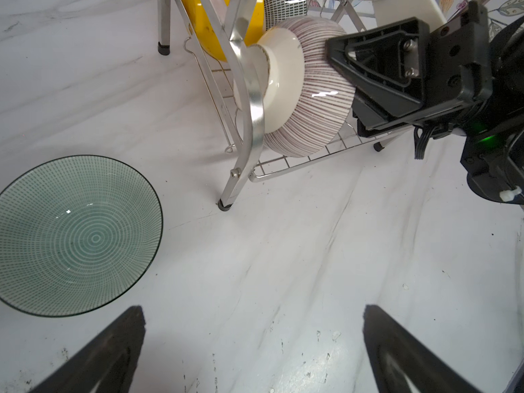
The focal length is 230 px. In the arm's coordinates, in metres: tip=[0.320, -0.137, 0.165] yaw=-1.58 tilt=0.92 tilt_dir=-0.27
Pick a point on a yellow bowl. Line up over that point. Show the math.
Yellow bowl: at (200, 24)
Going straight down, the gripper lands at: (202, 308)
Gap right in the picture: about -0.035 m
Gap up in the picture: about 0.246 m
Picture right, in the arm's axes = (cos(yaw), sin(yaw)) = (cos(-1.58), sin(-1.58)) = (-0.009, -1.000)
Picture up, in the arm's axes = (-sin(yaw), cos(yaw)) = (1.000, -0.009)
Move = gap right * picture right + gap up * picture up = -0.035 * (-0.009, -1.000) + 0.246 * (1.000, -0.009) = (0.246, 0.033) m
New position = tip + move = (0.320, -0.137) + (0.246, 0.033) = (0.566, -0.104) m
Length of the move = sqrt(0.246^2 + 0.033^2) = 0.248 m
Lined up already (within 0.02 m)? 0.248 >= 0.02, so no
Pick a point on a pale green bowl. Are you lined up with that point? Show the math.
Pale green bowl: at (72, 229)
Going straight down, the gripper lands at: (202, 308)
Gap right in the picture: about -0.123 m
Gap up in the picture: about 0.063 m
Picture right, in the arm's axes = (cos(yaw), sin(yaw)) = (cos(-1.58), sin(-1.58)) = (-0.009, -1.000)
Picture up, in the arm's axes = (-sin(yaw), cos(yaw)) = (1.000, -0.009)
Move = gap right * picture right + gap up * picture up = -0.123 * (-0.009, -1.000) + 0.063 * (1.000, -0.009) = (0.064, 0.122) m
New position = tip + move = (0.320, -0.137) + (0.064, 0.122) = (0.384, -0.015) m
Length of the move = sqrt(0.064^2 + 0.122^2) = 0.138 m
Lined up (within 0.02 m)? 0.138 >= 0.02, so no
